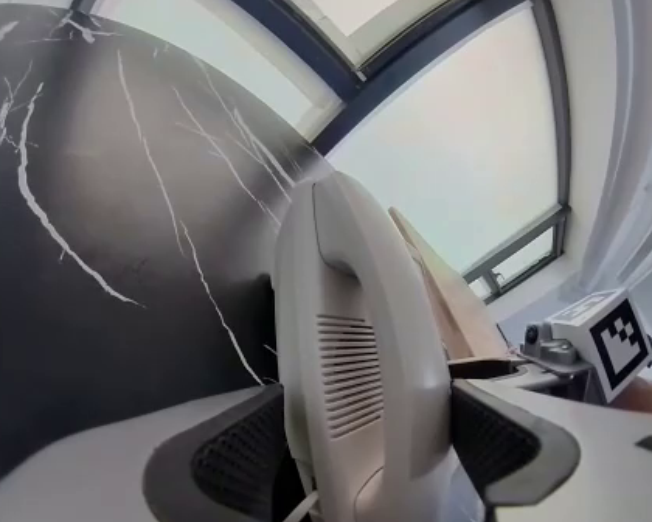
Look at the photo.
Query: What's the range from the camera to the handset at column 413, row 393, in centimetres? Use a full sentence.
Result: Along the camera's viewing axis, the handset at column 413, row 393 is 8 centimetres out.
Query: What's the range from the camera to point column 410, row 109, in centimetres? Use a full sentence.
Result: Along the camera's viewing axis, point column 410, row 109 is 81 centimetres out.
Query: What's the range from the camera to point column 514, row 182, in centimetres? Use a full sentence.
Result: Along the camera's viewing axis, point column 514, row 182 is 113 centimetres out.
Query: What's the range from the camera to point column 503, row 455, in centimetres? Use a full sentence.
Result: Along the camera's viewing axis, point column 503, row 455 is 5 centimetres out.
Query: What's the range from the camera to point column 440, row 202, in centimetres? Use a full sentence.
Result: Along the camera's viewing axis, point column 440, row 202 is 119 centimetres out.
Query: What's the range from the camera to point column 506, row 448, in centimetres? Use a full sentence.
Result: Along the camera's viewing axis, point column 506, row 448 is 5 centimetres out.
